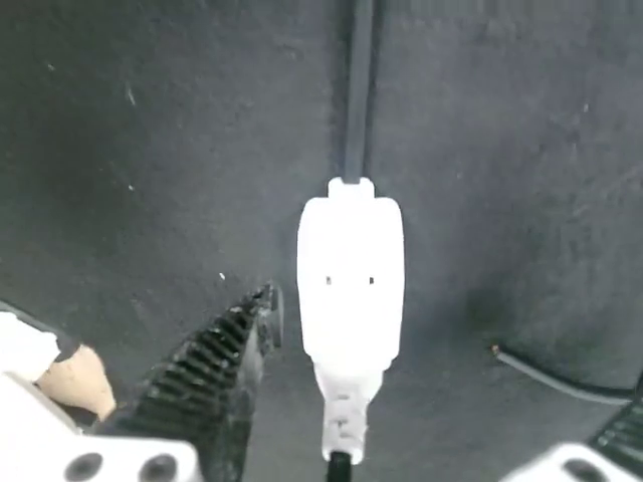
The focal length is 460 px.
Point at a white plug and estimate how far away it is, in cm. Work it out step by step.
Position in the image: (352, 235)
Edges: (301, 320), (401, 320)
Size in pixels = 401 - 301 = 100 px
Actual size ~ 3.0 cm
Distance from the camera = focal length * actual size / size in pixels = 460 * 3.0 / 100 = 13.8 cm
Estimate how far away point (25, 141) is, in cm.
13.7
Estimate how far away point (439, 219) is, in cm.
13.8
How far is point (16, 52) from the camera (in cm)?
12.4
